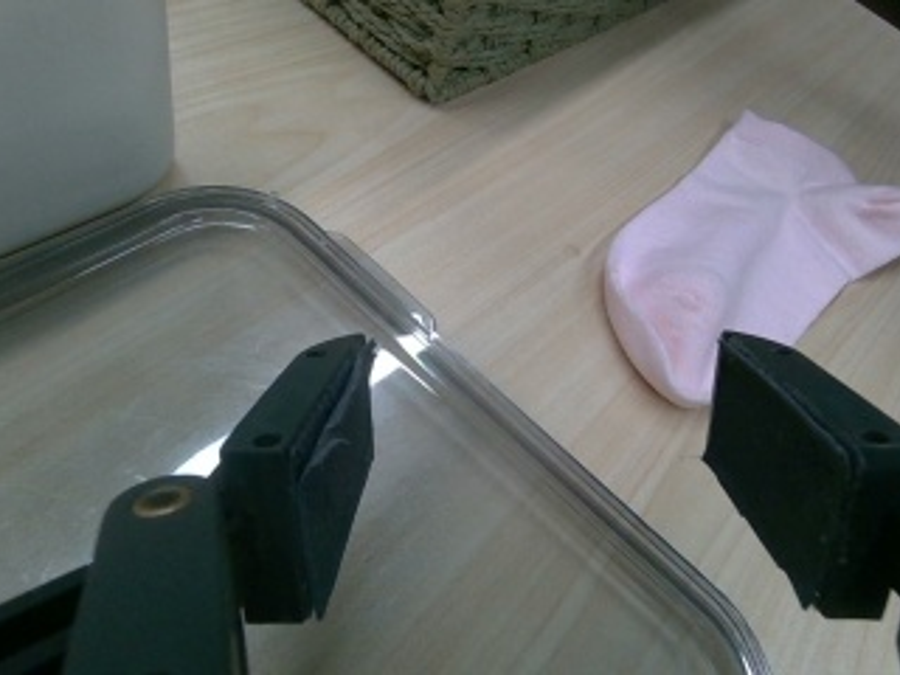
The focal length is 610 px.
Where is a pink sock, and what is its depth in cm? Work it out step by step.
Location: (738, 254)
Endpoints: (694, 172), (815, 320)
Size in pixels = sqrt((815 - 694)**2 + (320 - 172)**2) = 191 px
True size ~ 7.6 cm
Depth = focal length * true size / size in pixels = 610 * 7.6 / 191 = 24.3 cm
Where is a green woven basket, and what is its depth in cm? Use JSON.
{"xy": [451, 43], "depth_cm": 21.0}
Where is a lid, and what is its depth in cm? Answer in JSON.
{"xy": [82, 358], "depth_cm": 14.1}
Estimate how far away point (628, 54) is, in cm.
29.5
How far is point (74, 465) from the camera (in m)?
0.13
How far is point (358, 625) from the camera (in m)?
0.13
